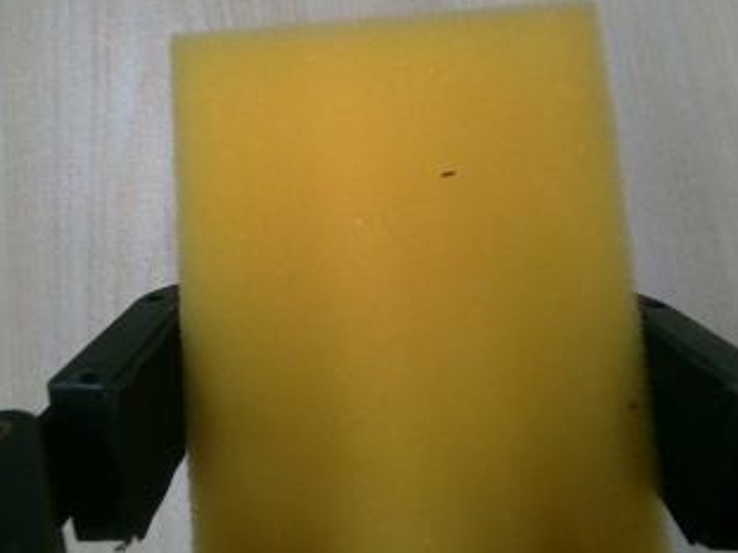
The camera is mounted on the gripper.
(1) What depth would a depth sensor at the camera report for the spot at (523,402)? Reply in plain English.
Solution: 70mm, roughly.
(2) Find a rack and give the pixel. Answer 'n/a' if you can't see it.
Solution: n/a
